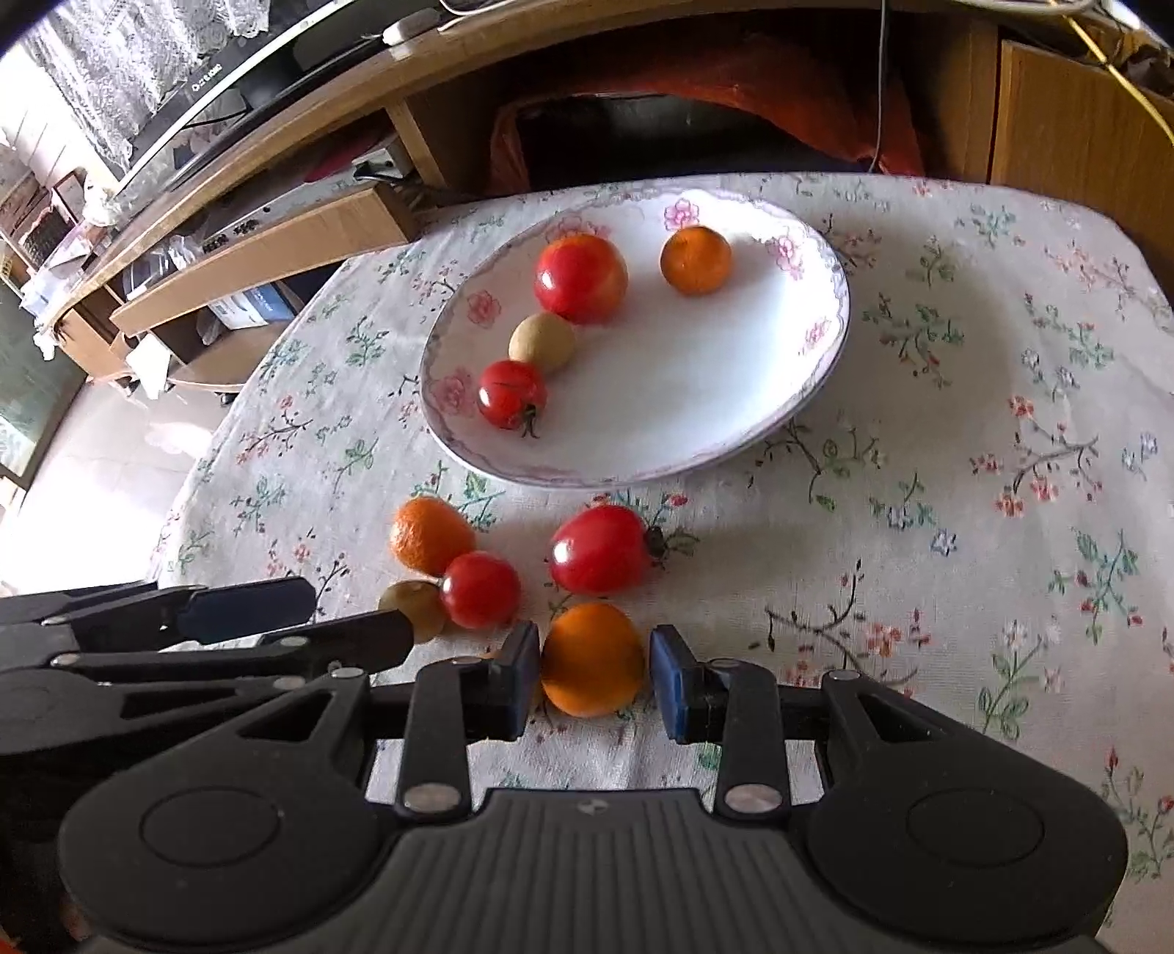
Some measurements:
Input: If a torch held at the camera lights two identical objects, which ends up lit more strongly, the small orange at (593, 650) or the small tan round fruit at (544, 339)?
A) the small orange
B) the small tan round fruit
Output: A
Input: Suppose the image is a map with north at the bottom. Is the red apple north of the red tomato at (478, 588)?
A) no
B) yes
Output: A
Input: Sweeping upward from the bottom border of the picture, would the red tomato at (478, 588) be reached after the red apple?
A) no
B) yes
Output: A
